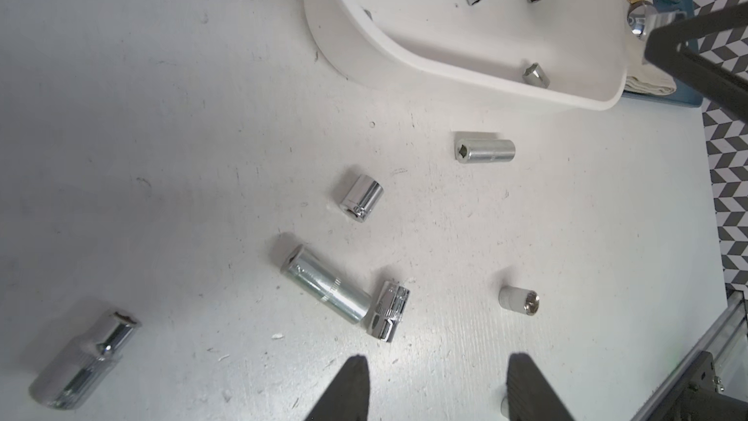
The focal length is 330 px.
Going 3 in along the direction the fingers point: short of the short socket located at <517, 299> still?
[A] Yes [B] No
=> [A]
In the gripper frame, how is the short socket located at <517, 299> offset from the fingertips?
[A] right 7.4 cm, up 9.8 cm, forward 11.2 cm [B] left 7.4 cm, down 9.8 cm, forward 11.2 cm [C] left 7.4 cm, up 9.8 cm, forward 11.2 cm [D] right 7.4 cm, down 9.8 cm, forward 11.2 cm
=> [D]
